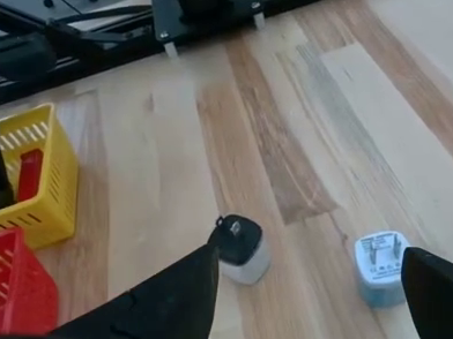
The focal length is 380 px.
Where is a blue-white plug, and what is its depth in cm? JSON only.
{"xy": [379, 266], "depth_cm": 19.7}
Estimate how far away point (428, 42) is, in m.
0.361
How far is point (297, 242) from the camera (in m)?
0.255
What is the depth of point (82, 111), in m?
0.401
